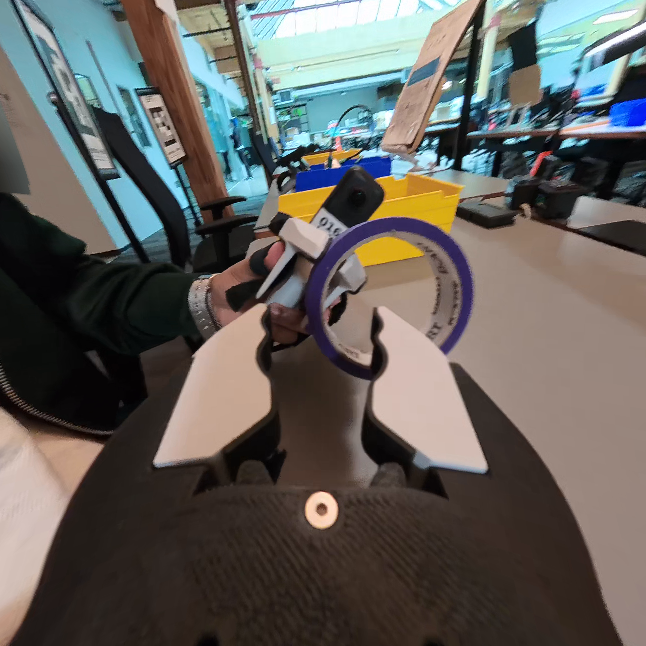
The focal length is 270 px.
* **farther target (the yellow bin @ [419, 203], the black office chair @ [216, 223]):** The black office chair
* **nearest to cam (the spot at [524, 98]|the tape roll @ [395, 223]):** The tape roll @ [395, 223]
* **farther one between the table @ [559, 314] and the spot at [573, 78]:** The spot at [573, 78]
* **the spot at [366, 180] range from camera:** 0.25 m
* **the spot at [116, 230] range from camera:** 3.47 m
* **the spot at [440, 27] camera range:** 1.00 m
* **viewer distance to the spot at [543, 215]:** 0.53 m
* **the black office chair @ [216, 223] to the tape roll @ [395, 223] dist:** 0.95 m
